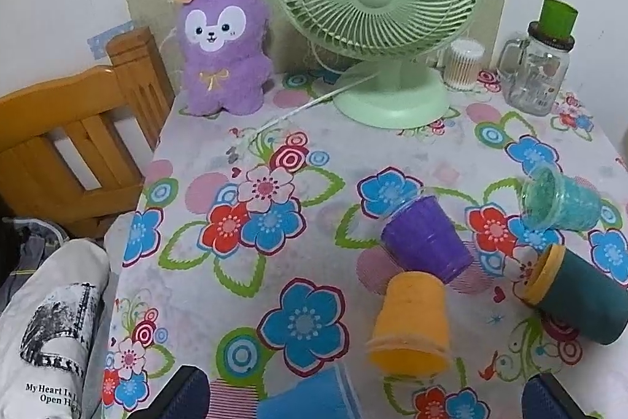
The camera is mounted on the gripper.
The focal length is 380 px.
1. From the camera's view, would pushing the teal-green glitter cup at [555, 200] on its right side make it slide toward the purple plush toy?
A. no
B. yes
B
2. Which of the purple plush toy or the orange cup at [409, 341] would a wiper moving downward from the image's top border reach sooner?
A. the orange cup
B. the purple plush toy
B
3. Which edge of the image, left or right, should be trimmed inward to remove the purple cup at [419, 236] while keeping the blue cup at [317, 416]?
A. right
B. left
A
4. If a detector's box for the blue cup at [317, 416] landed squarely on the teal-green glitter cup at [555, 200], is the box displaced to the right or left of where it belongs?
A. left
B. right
B
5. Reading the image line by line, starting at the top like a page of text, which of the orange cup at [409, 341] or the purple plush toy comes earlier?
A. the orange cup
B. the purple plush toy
B
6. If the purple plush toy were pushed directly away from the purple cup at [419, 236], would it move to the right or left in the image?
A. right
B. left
B
